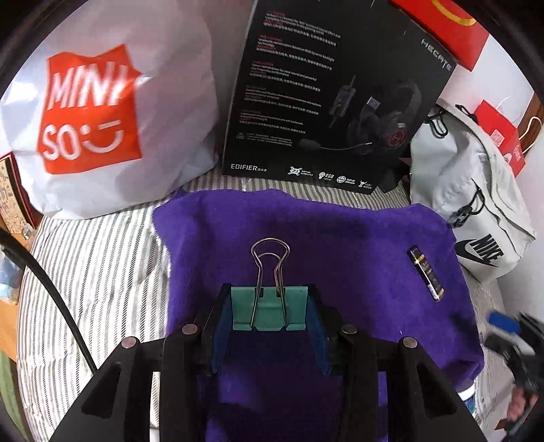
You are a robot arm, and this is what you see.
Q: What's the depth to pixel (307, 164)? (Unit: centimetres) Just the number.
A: 22.1
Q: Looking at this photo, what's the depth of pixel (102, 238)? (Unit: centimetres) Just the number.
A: 15.0
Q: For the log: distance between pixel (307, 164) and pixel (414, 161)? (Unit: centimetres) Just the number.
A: 19.2
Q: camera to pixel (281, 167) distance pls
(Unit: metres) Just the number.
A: 0.221
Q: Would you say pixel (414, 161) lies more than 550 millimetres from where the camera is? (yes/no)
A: No.
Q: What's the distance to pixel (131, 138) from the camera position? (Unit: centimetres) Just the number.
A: 9.3
